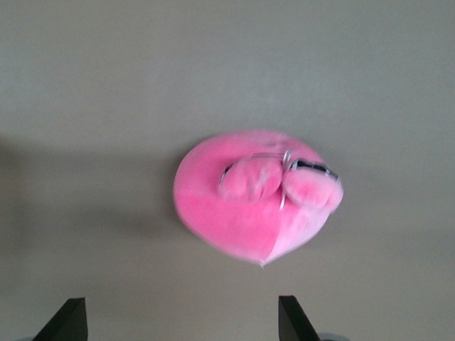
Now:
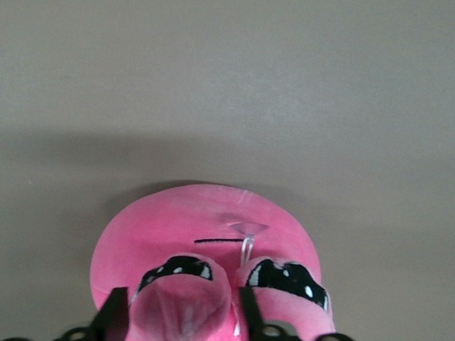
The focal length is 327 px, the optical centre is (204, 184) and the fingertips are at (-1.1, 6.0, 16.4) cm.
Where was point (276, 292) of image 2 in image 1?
[308, 169]
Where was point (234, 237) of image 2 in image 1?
[278, 152]
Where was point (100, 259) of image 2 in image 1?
[185, 172]
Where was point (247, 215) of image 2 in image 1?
[285, 143]
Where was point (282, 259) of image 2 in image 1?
[311, 160]
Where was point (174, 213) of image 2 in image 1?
[237, 141]
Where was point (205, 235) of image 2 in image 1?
[259, 151]
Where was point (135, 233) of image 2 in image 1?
[211, 153]
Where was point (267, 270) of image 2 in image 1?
[302, 162]
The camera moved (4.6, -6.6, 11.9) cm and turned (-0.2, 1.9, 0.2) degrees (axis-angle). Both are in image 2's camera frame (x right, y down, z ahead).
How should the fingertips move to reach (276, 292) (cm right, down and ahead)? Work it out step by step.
In image 1: (308, 169)
Lens distortion: small
Corrected for the turn = (308, 169) rotated by (0.2, -1.9, -0.2) degrees = (296, 168)
Shift in y = 168 - 292 = -124 px
Pixels from centre = 168 - 184 = -16 px
Depth = (focal length * move down - pixels from centre * move ahead) / shift = (327 * (-6.6) - (-16) * 11.9) / (-124) = (-2158.2 - (-190.4)) / (-124) = -1967.8 / (-124) = 15.9 cm
Right of the camera = (x - centre x) * depth / focal length = (276 - 204) * 15.9 / 327 = 3.5 cm
Down from the camera = (y - centre y) * depth / focal length = (292 - 184) * 15.9 / 327 = 5.3 cm
From the fingertips = (right, down, depth) - fingertips = (3.5, 5.3, 15.9) - (-1.1, 6.0, 16.4) = (4.6, -0.7, -0.5) cm
Is that point where the fingertips would close? maybe
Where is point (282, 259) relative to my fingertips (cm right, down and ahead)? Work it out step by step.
In image 1: (311, 160)
Lens distortion: small
Corrected for the turn = (311, 160) rotated by (0.2, -1.9, -0.2) degrees = (299, 159)
Shift in y = 159 - 259 = -100 px
Pixels from centre = 159 - 184 = -25 px
Depth = (focal length * move down - pixels from centre * move ahead) / shift = (327 * (-6.6) - (-25) * 11.9) / (-100) = (-2158.2 - (-297.5)) / (-100) = -1860.7 / (-100) = 18.6 cm
Right of the camera = (x - centre x) * depth / focal length = (282 - 204) * 18.6 / 327 = 4.4 cm
Down from the camera = (y - centre y) * depth / focal length = (259 - 184) * 18.6 / 327 = 4.3 cm
From the fingertips = (right, down, depth) - fingertips = (4.4, 4.3, 18.6) - (-1.1, 6.0, 16.4) = (5.5, -1.7, 2.2) cm
Is that point where the fingertips would close? no
